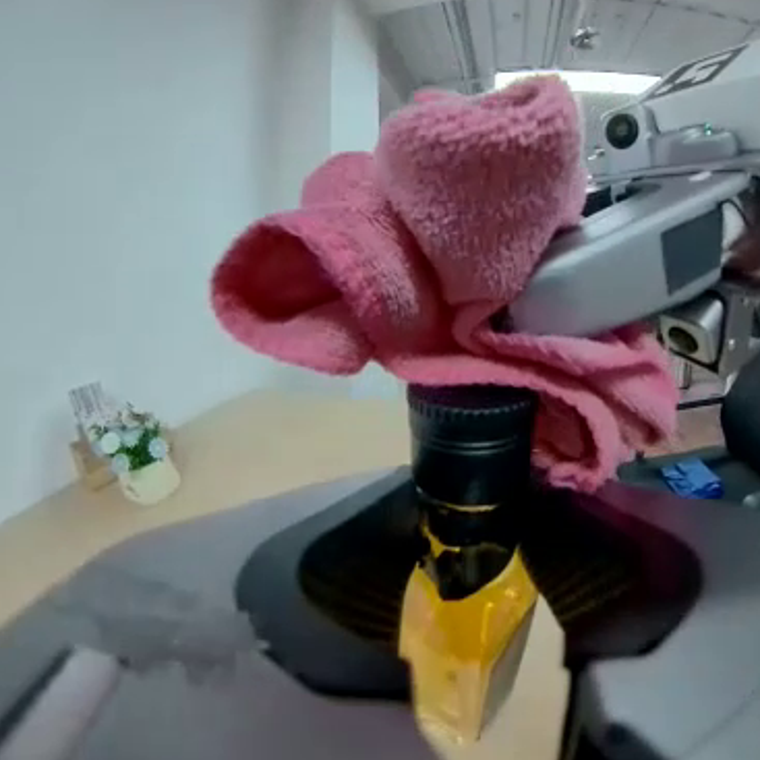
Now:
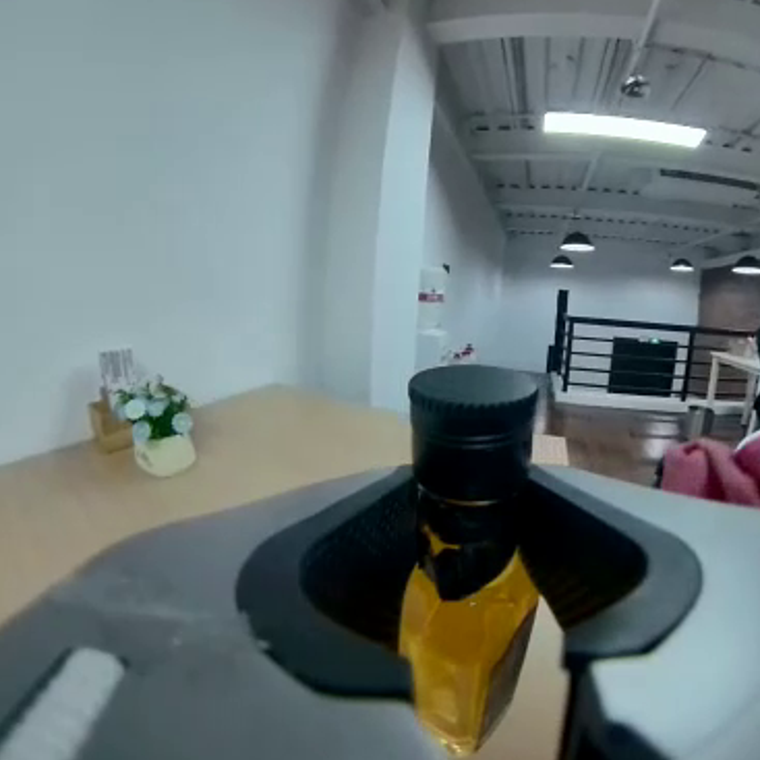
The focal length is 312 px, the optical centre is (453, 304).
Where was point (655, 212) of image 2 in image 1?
hidden
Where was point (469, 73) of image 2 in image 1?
[412, 42]
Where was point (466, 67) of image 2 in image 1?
[409, 36]
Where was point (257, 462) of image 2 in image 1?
[242, 473]
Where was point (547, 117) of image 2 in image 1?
[498, 78]
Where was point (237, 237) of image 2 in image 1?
[187, 246]
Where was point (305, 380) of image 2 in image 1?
[283, 379]
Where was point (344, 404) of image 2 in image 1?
[324, 399]
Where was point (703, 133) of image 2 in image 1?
[657, 81]
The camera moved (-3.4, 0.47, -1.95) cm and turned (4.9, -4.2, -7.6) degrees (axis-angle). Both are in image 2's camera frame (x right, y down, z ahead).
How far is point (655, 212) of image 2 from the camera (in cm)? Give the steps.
Same point in image 1: hidden, so can't triangulate
Estimated depth ≈ 411.9 cm
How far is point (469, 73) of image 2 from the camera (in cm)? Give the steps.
Same point in image 1: (412, 42)
Lens distortion: too large to triangulate
Estimated depth ≈ 225.0 cm
